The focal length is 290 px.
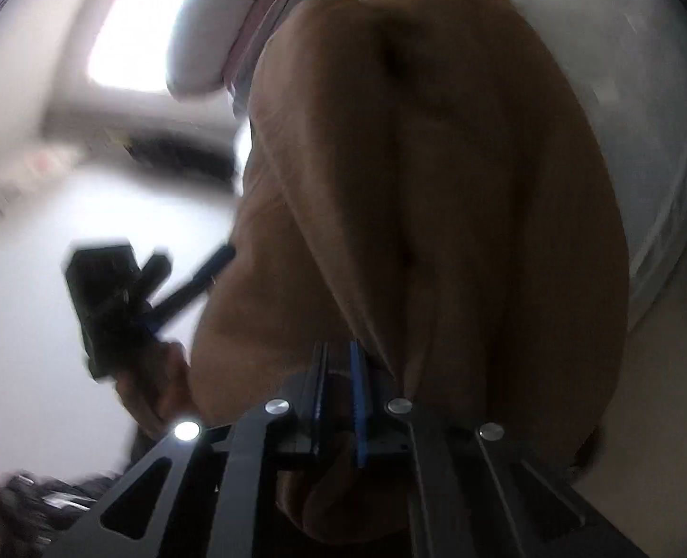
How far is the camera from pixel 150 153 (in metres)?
1.92

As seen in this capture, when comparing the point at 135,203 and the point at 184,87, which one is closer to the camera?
the point at 184,87

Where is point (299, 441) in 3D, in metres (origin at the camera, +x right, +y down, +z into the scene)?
(-0.013, 0.047, 0.074)

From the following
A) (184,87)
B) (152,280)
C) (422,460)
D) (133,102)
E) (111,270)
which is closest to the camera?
(422,460)

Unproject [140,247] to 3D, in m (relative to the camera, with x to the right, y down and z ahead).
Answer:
(-1.261, -0.202, 1.492)

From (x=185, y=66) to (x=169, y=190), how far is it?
1695 millimetres

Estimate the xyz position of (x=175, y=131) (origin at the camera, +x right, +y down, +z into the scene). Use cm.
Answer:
(-136.6, -120.3, 185.8)

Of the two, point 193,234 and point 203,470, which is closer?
point 203,470

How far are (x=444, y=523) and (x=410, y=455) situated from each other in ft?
0.08

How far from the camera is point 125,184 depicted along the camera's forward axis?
1742 mm

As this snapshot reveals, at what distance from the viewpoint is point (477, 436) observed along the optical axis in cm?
6.9

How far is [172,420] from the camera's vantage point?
0.698ft

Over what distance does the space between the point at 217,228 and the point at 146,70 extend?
1.51 m

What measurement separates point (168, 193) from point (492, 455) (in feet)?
8.11

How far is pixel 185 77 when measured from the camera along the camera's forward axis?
600 millimetres

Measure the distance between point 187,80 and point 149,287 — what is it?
2.667 ft

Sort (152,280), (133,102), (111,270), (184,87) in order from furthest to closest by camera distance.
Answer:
(133,102) → (184,87) → (111,270) → (152,280)

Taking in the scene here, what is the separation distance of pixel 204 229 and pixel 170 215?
293mm

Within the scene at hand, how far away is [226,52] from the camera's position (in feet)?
1.89

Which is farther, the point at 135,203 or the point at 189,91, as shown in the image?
the point at 135,203

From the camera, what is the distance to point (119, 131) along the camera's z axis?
1.71 m

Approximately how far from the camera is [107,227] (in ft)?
4.61

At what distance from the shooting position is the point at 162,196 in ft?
6.19
